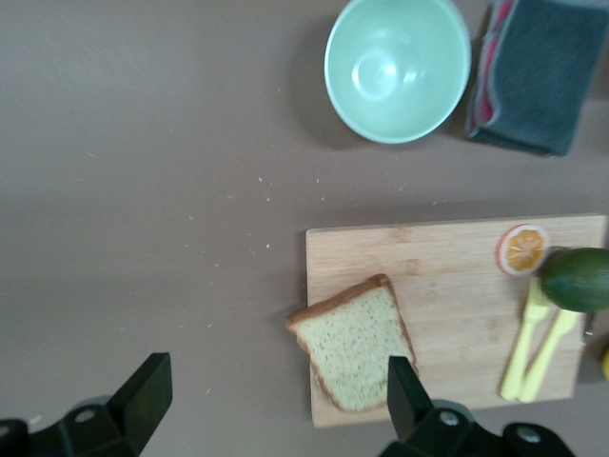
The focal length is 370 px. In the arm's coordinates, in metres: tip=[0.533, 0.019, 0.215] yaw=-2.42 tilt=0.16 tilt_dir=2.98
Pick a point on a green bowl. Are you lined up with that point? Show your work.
Green bowl: pixel (398, 62)
Going straight down, the gripper lands at: (271, 237)
Error right in the picture ≈ 0.120 m
Error up in the picture ≈ 0.164 m
Picture right, in the arm's axes = (cos(yaw), sin(yaw)) = (cos(-2.42), sin(-2.42)) = (-0.751, -0.661)
Picture up, in the arm's axes = (-sin(yaw), cos(yaw)) = (0.661, -0.751)
Move = error right * picture right + error up * picture up = 0.120 * (-0.751, -0.661) + 0.164 * (0.661, -0.751) = (0.018, -0.202) m
Goal = tip + move = (0.533, 0.019) + (0.018, -0.202) = (0.551, -0.183) m
Distance to move = sqrt(0.018^2 + (-0.202)^2) = 0.203 m
Lined up (within 0.02 m)? 0.203 >= 0.02, so no
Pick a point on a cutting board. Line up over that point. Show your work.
Cutting board: pixel (461, 305)
Going straight down, the gripper lands at: (271, 237)
Error right in the picture ≈ 0.207 m
Error up in the picture ≈ -0.083 m
Picture right, in the arm's axes = (cos(yaw), sin(yaw)) = (cos(-2.42), sin(-2.42)) = (-0.751, -0.661)
Picture up, in the arm's axes = (-sin(yaw), cos(yaw)) = (0.661, -0.751)
Move = error right * picture right + error up * picture up = 0.207 * (-0.751, -0.661) + (-0.083) * (0.661, -0.751) = (-0.210, -0.074) m
Goal = tip + move = (0.533, 0.019) + (-0.210, -0.074) = (0.323, -0.055) m
Distance to move = sqrt((-0.210)^2 + (-0.074)^2) = 0.223 m
Lined up before the move (within 0.02 m)? 0.223 >= 0.02, so no
